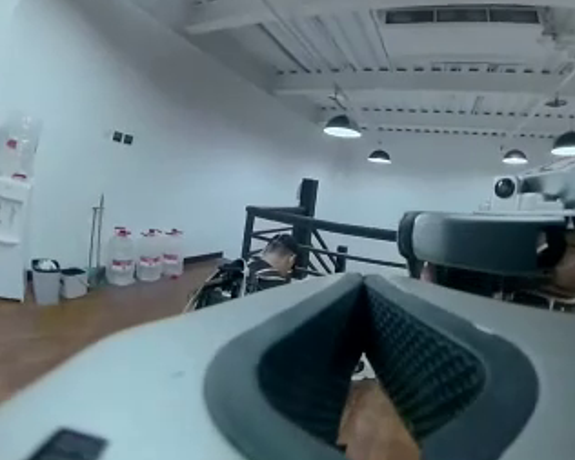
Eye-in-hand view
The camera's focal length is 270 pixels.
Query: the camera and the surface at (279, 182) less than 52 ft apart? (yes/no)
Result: Yes.
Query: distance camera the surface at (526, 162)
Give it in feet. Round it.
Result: The surface at (526, 162) sits 22 ft from the camera.
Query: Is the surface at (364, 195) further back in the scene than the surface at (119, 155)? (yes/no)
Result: Yes.
